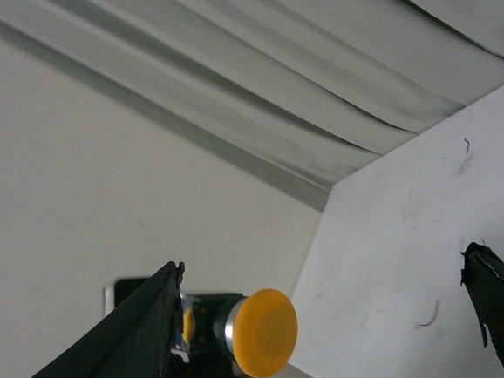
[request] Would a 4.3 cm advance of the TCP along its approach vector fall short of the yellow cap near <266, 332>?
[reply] nope
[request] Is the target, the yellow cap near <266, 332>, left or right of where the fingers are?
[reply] left
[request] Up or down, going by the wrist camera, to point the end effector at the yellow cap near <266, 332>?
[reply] down
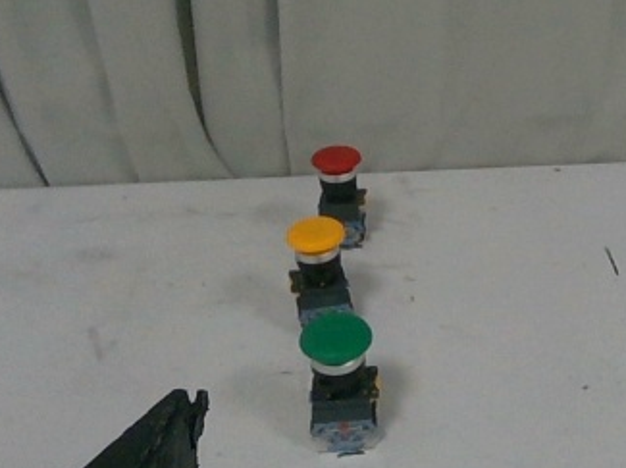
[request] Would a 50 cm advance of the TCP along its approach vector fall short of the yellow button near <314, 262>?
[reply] nope
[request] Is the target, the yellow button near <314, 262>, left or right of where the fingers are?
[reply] left
